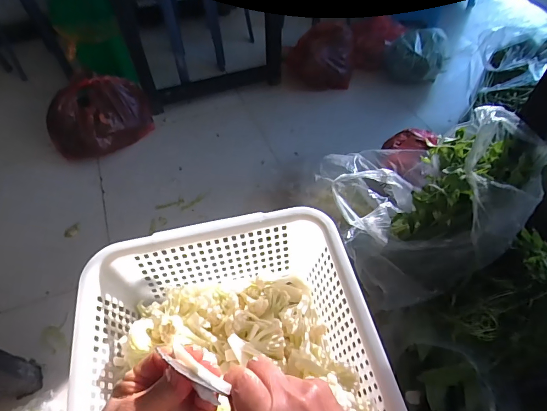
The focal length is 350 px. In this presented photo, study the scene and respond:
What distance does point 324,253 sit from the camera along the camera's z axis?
0.432 meters

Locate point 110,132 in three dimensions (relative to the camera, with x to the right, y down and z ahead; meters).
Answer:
(-0.567, -0.254, 1.222)

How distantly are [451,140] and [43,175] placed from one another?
1307 millimetres

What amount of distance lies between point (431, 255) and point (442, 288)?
0.069m

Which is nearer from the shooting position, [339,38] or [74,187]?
[74,187]

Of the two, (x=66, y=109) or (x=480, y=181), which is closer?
(x=480, y=181)

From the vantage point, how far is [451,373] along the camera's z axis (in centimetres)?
61.4

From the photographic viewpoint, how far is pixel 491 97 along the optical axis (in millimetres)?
1255

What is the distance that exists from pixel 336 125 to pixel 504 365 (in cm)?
99.3

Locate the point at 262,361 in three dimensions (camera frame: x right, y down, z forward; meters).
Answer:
(-0.008, 0.120, 0.270)

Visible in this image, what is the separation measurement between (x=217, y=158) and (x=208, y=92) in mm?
375

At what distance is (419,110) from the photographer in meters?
1.416

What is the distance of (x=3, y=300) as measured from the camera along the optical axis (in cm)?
96.6

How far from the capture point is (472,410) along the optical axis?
60.0 centimetres

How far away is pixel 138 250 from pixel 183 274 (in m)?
0.070

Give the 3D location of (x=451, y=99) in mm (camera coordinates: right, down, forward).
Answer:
(688, -408, 1359)

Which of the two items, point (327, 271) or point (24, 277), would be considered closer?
point (327, 271)

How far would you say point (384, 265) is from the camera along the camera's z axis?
2.569ft

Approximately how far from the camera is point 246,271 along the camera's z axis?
1.607 feet

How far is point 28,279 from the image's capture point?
1003mm

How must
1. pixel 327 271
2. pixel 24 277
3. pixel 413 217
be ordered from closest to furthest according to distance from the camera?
1. pixel 327 271
2. pixel 413 217
3. pixel 24 277

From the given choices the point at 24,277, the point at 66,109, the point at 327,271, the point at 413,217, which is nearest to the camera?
the point at 327,271

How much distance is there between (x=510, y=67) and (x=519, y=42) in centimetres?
14.4
